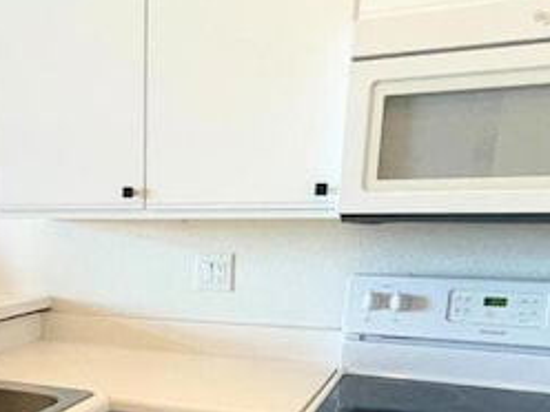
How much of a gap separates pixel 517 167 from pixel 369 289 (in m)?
0.49

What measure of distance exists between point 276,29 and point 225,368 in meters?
0.94

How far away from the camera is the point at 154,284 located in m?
1.89

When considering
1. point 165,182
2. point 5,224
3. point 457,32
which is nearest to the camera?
point 457,32

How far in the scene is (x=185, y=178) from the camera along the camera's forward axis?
60.0 inches

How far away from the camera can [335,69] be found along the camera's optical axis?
4.69 ft

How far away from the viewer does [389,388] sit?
1475 millimetres

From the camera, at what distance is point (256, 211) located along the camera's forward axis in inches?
58.3

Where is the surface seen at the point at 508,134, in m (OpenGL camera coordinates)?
(0.48, 0.13, -1.32)

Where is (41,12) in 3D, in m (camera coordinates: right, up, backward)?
(-0.66, 0.52, -1.62)

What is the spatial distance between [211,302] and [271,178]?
0.57 m

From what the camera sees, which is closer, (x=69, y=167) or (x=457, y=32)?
(x=457, y=32)

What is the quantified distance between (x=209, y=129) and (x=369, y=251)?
1.95 ft

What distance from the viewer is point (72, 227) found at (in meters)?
1.97

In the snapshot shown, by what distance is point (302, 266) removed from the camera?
1764 mm

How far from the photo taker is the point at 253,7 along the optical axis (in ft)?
4.86

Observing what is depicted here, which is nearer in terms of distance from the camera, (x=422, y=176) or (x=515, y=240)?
(x=422, y=176)

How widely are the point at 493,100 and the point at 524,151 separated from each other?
13cm

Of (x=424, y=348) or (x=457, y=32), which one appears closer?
(x=457, y=32)

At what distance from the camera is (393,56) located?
1.32 metres

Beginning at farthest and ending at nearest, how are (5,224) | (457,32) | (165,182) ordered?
(5,224)
(165,182)
(457,32)

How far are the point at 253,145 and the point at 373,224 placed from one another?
46 centimetres

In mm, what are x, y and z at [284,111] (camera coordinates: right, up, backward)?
(11, 212, -1460)
